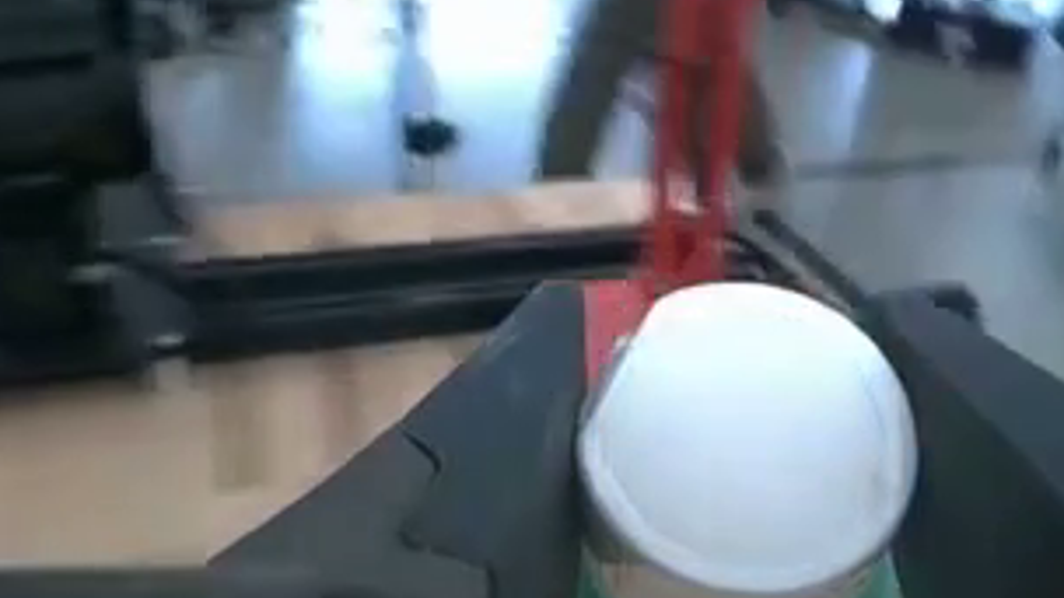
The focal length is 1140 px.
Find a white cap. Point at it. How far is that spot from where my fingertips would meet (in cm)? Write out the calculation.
Where the fingertips would meet: at (754, 380), depth ≈ 10.9 cm
White cap: at (743, 445), depth ≈ 8.8 cm
Ahead = object depth - fingertip depth = 8.8 - 10.9 = -2.1 cm
Right of the fingertips ≈ -0.3 cm
Down from the fingertips ≈ 0.1 cm
Total distance = √(ahead² + right² + down²) = √((-2.1)² + (-0.3)² + 0.1²) = 2.1 cm
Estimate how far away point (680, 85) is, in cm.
48.4
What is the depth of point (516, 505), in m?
0.067
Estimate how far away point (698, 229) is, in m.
0.522
